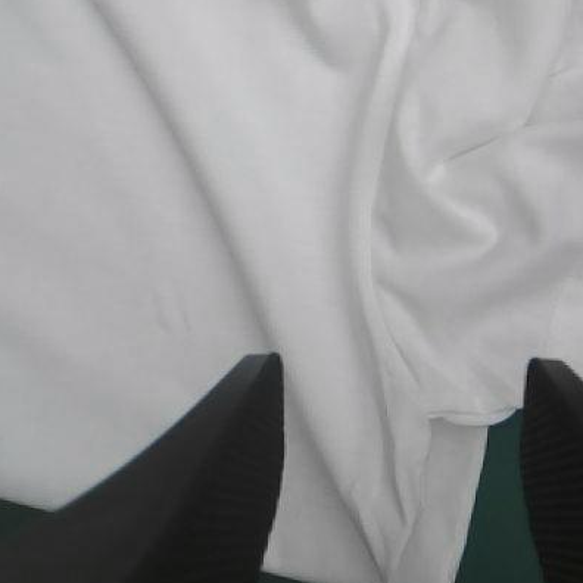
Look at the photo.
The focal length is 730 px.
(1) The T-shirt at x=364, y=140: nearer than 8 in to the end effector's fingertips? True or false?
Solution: True
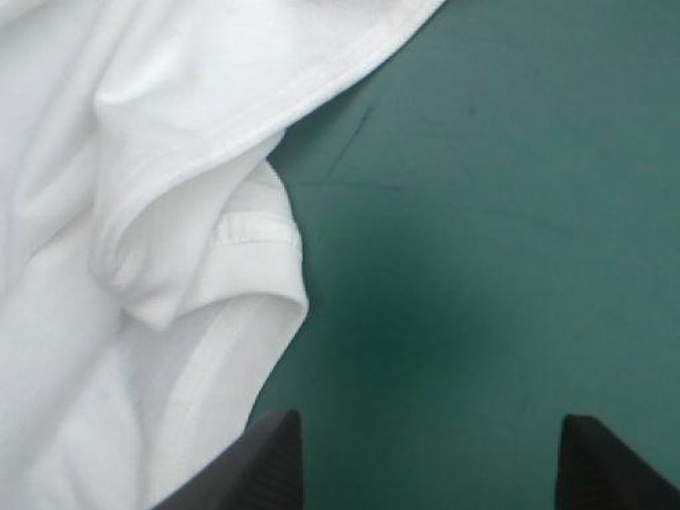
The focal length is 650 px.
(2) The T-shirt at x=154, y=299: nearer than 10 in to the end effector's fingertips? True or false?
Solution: True
